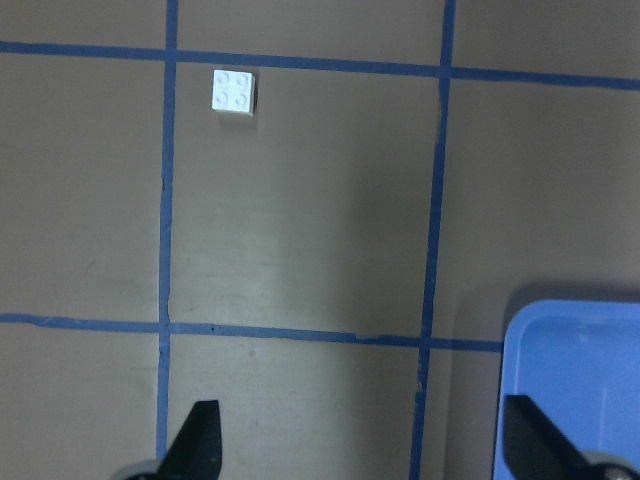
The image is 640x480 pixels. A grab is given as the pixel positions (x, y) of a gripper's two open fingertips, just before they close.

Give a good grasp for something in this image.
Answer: [[205, 92], [266, 97]]

